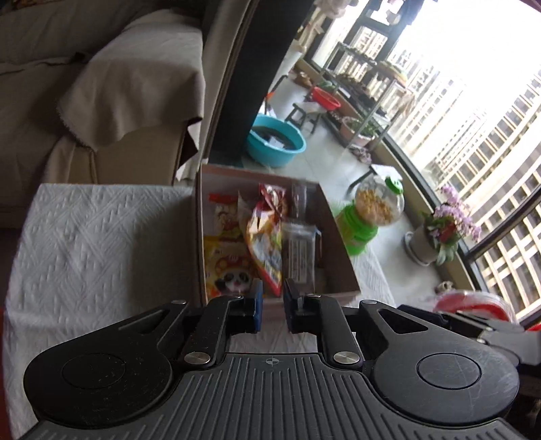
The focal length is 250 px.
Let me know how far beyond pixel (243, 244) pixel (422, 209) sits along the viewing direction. ~1.375 meters
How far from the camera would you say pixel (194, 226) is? ~0.305 meters
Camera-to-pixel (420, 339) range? ~0.063 meters
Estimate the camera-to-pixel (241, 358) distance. ~0.061 meters
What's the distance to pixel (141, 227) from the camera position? ~0.313 meters
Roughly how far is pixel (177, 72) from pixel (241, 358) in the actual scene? ~0.517 meters
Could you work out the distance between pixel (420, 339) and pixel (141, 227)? ~0.336 meters
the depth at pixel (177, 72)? ~0.412 meters
